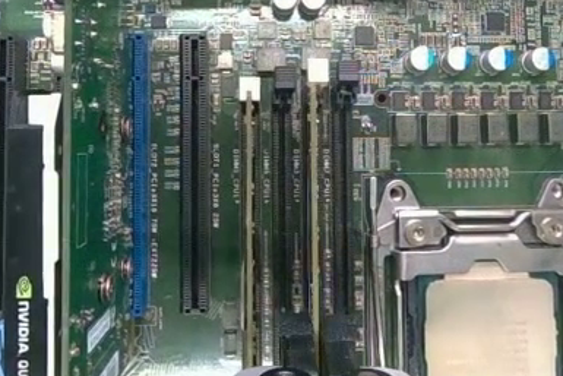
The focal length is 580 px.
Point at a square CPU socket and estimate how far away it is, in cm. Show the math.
Position in the image: (489, 331)
Edge pixels: (424, 331), (556, 331)
Apparent span = 556 - 424 = 132 px
True span: about 4.4 cm
Distance from the camera = focal length * true span / apparent span = 580 * 4.4 / 132 = 19.3 cm
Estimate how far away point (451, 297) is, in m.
0.188
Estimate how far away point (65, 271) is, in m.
0.122
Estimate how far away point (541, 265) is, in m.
0.190
